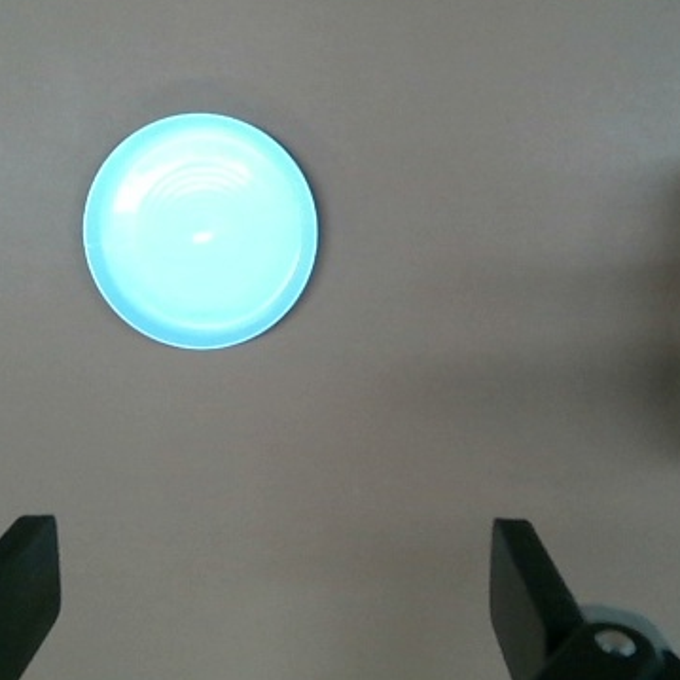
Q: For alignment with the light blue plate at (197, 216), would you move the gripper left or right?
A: Left, I think.
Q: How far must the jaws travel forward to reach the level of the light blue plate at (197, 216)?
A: 433 mm more.
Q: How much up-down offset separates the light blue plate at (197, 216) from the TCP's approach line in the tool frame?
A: Looks like 77 mm up.
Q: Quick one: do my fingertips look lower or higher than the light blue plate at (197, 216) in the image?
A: The fingertips are lower in the image.
